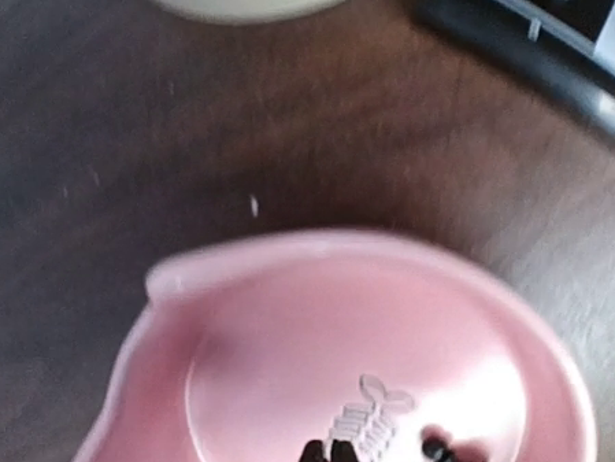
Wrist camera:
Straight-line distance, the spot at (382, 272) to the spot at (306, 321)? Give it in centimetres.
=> 2.6 centimetres
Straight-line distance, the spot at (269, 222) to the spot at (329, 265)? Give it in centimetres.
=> 2.6 centimetres
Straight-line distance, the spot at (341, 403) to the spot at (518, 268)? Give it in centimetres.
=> 6.5 centimetres
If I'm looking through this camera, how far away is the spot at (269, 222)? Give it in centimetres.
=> 13.6 centimetres
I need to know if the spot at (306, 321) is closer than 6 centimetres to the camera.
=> no
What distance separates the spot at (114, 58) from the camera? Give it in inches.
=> 5.5 inches
